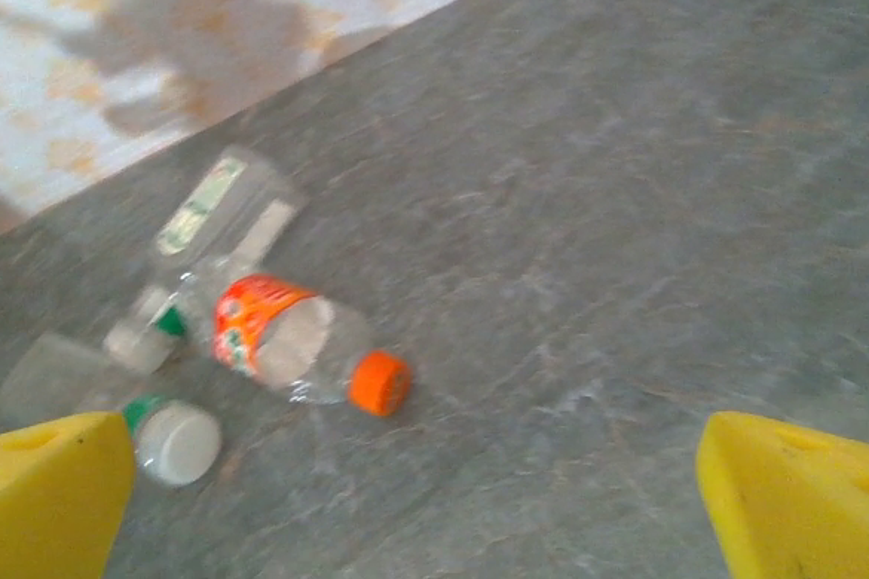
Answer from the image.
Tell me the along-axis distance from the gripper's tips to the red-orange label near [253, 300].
approx. 0.206 metres
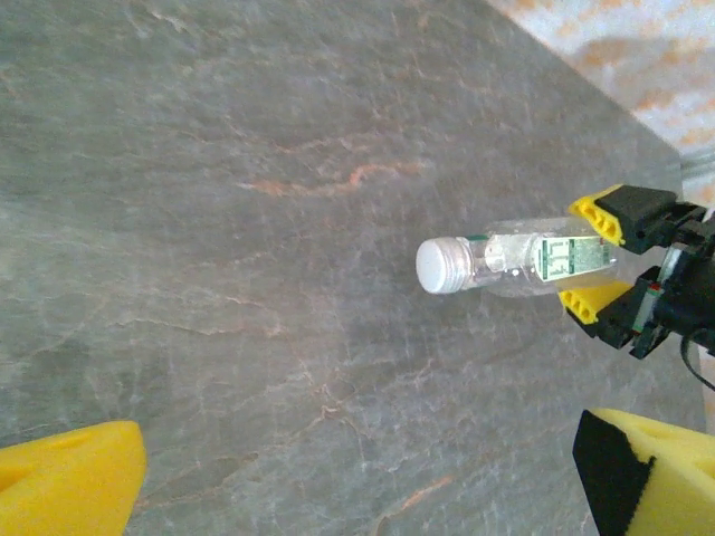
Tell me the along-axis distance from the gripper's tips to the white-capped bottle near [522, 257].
approx. 0.220 metres
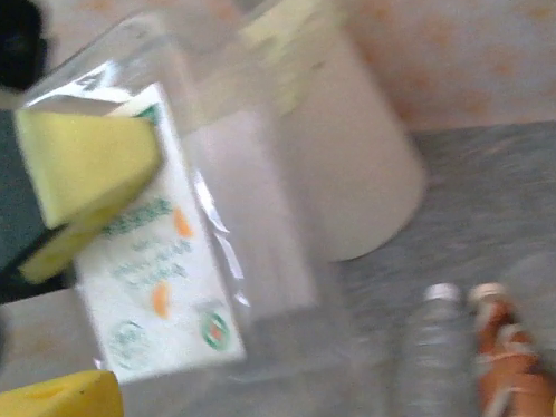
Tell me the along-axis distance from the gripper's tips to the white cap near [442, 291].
approx. 0.320 metres
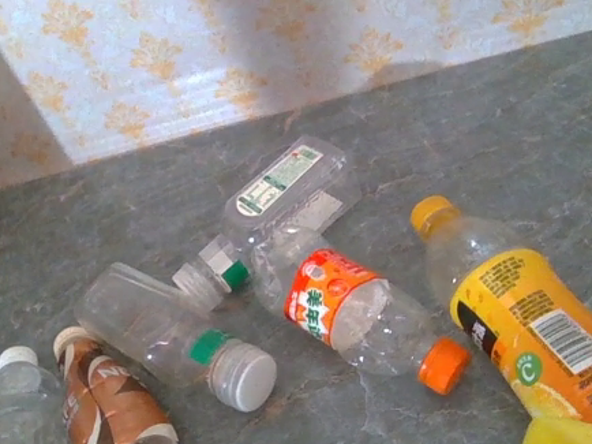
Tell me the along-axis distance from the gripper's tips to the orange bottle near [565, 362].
approx. 0.131 metres
